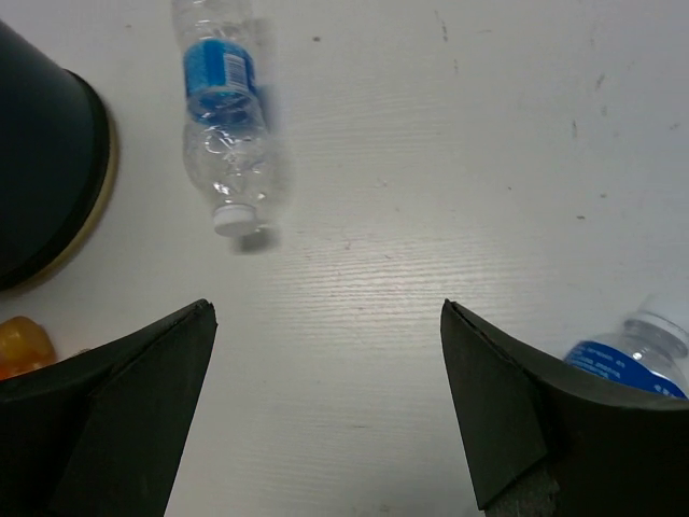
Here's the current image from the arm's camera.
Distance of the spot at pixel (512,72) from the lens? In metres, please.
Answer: 0.329 metres
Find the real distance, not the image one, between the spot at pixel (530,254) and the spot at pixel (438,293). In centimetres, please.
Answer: 6.9 centimetres
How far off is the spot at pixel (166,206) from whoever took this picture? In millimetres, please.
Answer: 365 millimetres
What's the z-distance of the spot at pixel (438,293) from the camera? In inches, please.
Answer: 11.8 inches
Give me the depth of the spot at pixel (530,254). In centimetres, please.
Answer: 29.2 centimetres
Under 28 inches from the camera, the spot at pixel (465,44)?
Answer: yes
